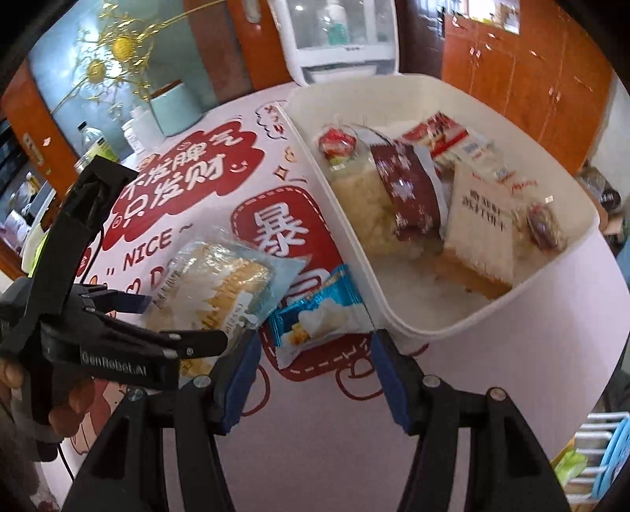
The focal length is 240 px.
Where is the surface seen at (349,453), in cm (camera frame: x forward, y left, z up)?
(12.8, -2.3, -12.3)

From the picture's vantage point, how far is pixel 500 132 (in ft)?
0.584

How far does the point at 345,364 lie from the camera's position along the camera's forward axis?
161mm

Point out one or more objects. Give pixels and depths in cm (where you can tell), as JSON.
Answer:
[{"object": "toast-shaped packet", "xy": [480, 236], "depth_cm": 13.1}, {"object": "white bin", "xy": [420, 303], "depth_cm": 16.9}, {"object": "counter", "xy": [315, 433], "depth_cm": 13.9}, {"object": "brown band", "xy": [405, 196]}, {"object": "white appliance", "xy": [338, 43]}, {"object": "small blue snack packet", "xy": [315, 319], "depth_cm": 14.8}]

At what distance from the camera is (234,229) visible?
24.1 cm

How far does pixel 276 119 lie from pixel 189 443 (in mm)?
456

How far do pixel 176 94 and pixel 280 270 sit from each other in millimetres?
518

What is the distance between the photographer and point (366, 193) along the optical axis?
16.7 cm

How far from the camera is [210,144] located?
363 mm

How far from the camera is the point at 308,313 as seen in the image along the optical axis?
152mm

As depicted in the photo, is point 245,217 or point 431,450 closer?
point 431,450

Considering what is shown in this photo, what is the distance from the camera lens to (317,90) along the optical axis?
0.791 ft

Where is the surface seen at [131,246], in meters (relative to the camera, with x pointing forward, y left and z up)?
(0.263, 0.258, 0.035)

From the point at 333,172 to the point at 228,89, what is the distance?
1.768 ft

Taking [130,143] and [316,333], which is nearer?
[316,333]

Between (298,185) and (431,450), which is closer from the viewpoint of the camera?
(431,450)

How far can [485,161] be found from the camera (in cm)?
18.1

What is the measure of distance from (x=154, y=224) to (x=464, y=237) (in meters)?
0.349
